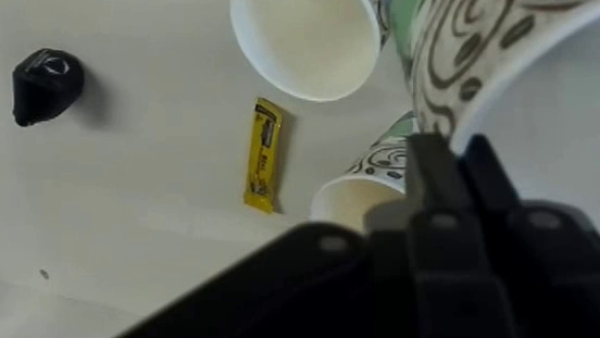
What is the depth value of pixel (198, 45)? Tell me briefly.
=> I'd say 62.5 centimeters.
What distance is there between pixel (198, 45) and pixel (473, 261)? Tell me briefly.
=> About 53.0 centimeters apart.
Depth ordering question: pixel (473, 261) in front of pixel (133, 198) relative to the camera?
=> yes
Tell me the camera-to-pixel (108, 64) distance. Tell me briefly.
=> I'd say 69.1 centimeters.
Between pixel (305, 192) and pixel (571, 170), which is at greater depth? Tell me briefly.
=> It would be pixel (305, 192).
